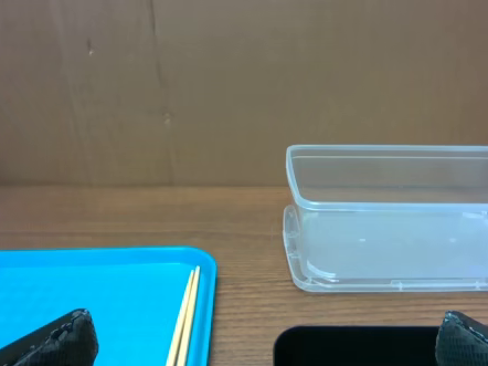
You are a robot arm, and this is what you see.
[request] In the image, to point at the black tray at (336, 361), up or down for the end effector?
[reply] down
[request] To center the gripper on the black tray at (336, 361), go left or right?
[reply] right
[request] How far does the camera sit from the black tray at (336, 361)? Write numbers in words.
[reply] twenty-nine centimetres
